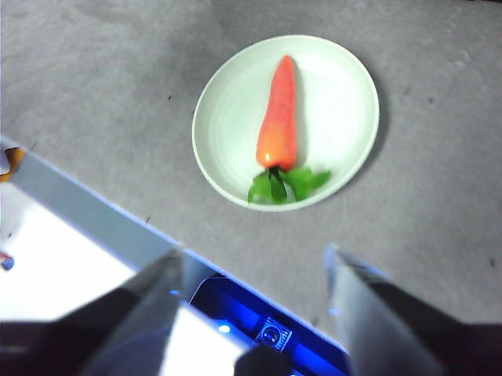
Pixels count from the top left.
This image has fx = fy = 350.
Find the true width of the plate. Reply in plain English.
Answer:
19.9 cm
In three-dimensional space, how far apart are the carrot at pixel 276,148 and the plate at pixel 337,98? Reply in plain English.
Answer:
Around 9.5 cm.
